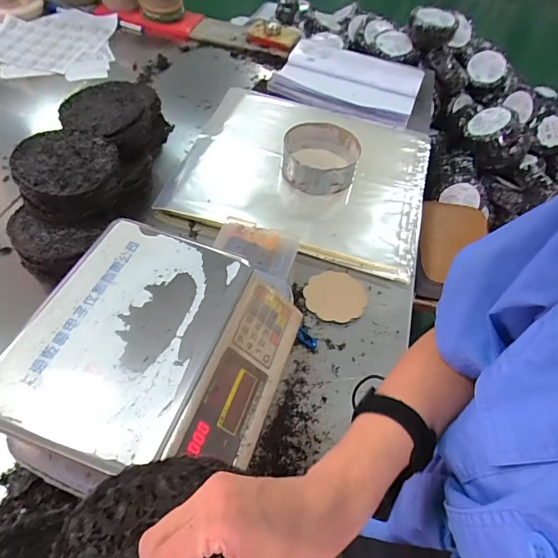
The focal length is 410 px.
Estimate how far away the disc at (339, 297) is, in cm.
92.6
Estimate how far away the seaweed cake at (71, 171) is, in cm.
88.9
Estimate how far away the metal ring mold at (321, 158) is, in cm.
112.1
